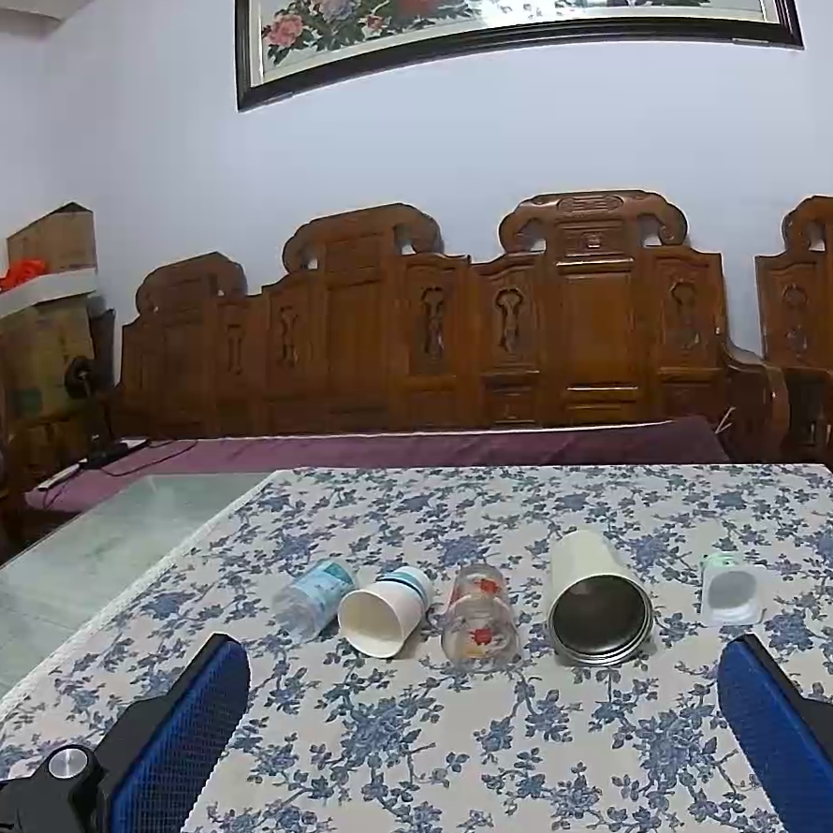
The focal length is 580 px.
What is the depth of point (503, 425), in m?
1.617
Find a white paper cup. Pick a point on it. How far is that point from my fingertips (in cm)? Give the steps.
Where the fingertips would meet: pixel (486, 640), depth ≈ 12.9 cm
White paper cup: pixel (379, 617), depth ≈ 51.5 cm
Ahead = object depth − fingertip depth = 51.5 − 12.9 = 38.6 cm
Right of the fingertips ≈ -9.5 cm
Down from the fingertips ≈ 8.9 cm
Straight-line distance = √(ahead² + right² + down²) = √(38.6² + (-9.5)² + 8.9²) = 40.7 cm
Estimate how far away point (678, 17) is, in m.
1.199
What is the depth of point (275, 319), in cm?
174.2
